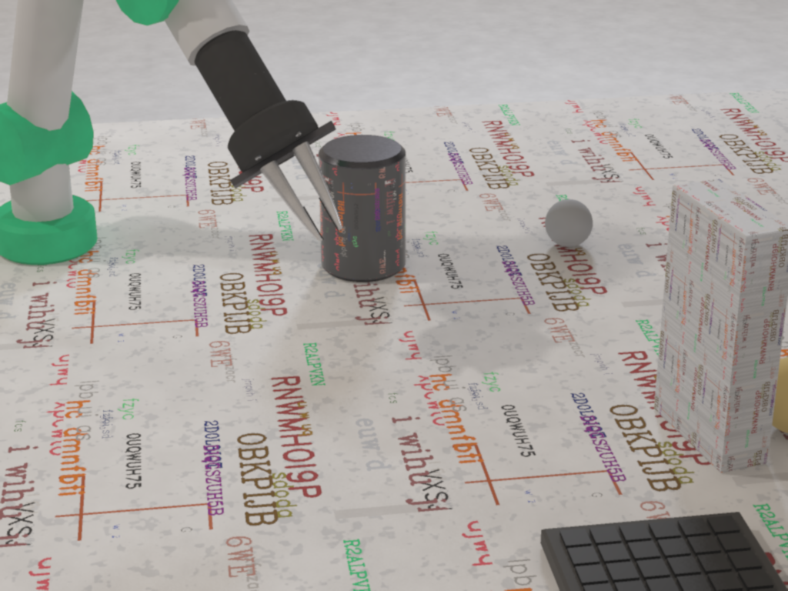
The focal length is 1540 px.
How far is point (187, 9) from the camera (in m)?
1.144
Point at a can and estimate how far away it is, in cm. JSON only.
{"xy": [364, 208], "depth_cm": 128.5}
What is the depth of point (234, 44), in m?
1.143
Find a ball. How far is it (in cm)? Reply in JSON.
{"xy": [569, 222], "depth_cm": 135.9}
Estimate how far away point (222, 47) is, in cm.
114.0
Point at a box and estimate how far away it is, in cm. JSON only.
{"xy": [722, 322], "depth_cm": 101.4}
